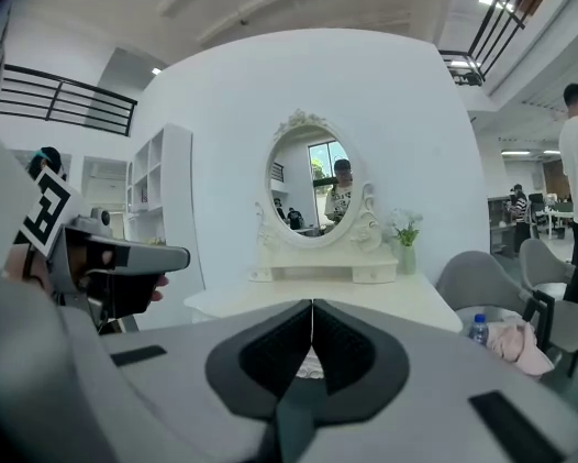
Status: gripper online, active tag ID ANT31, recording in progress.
how about point [208, 208], is it farther than 800 mm from the camera
yes
Less than 1000 mm from the camera: is that where point [447, 218] is?
yes
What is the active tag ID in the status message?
ANT31
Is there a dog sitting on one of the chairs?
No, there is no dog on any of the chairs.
Compute the depth of the tabletop at [286, 294] in camera coordinates. I need it in mm.
From where the picture was taken, the tabletop at [286, 294] is about 669 mm away.
Give the depth of point [206, 85] relative to the camera. I need it in mm.
From the look of it, point [206, 85] is 1127 mm from the camera.
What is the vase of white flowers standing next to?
The vase of flowers is next to the ornate oval mirror on the white table.
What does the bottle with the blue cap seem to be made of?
The bottle seems to be made of clear plastic.
